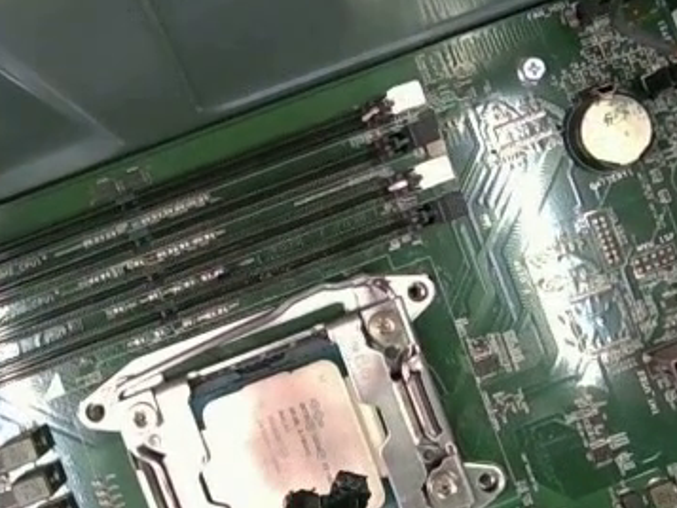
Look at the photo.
Input: Let me know the depth of the point at 264,215. Answer in metres. Roughly is fine. Answer in a sentence.
Output: The estimated depth of the point at 264,215 from the camera is 0.21 m.
Input: How long would a straight line from the round coin battery near 603,124 to the cpu near 289,431 be in metres? Roughly is fine. Reply in plain English.
Output: Straight-line distance, the round coin battery near 603,124 to the cpu near 289,431: 0.12 m.
Input: What's the camera depth reading for the round coin battery near 603,124 in metres? Roughly is fine. Answer in a sentence.
Output: In camera coordinates, the round coin battery near 603,124 has a depth of 0.21 m.
Input: Work out which of the point at 165,93 and the cpu near 289,431 is closer to the camera. Answer in a sentence.
Output: Out of the point at 165,93 and the cpu near 289,431, closest to the camera is the point at 165,93.
Input: what is distance between the point at 165,93 and the point at 264,215
Answer in metres. Roughly is fine. Answer in a sentence.
Output: In the real scene, the point at 165,93 and the point at 264,215 are separated by 0.05 m, point to point.
Input: distance camera the point at 8,345
Answer in metres. Roughly is fine. Answer in a sentence.
Output: The camera is separated from the point at 8,345 by 0.20 m.
